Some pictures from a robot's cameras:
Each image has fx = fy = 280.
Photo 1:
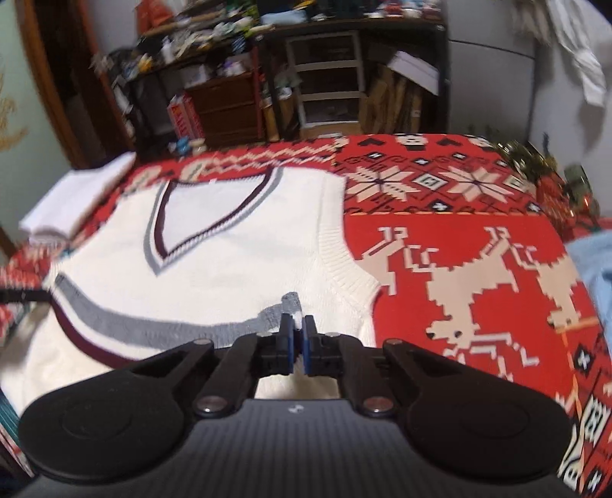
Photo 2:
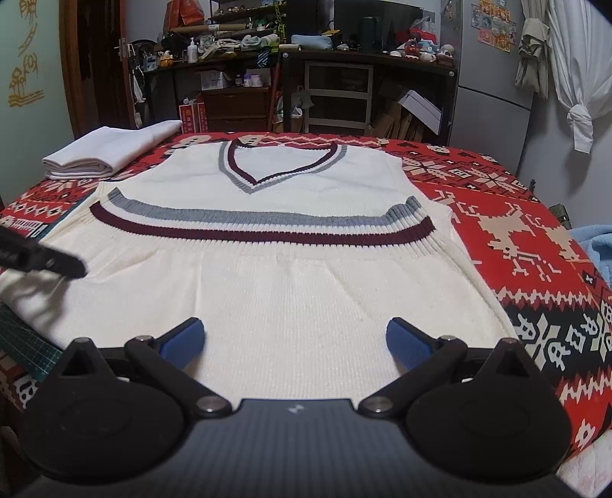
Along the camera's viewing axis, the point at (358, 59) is 1274 millimeters out.
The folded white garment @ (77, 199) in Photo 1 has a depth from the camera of 425 millimeters.
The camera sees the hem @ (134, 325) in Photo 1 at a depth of 220 millimeters.
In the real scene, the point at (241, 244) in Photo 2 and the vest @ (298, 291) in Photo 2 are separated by 66 millimeters, point to point.
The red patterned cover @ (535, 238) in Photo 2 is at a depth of 244 millimeters.
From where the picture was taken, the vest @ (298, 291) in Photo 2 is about 178 millimeters away.
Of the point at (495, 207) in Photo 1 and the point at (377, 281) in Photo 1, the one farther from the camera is the point at (495, 207) in Photo 1.
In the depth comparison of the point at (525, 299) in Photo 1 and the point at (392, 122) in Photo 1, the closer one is the point at (525, 299) in Photo 1.
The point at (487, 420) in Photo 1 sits 41 millimeters from the camera.
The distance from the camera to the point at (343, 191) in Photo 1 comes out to 311 millimeters.
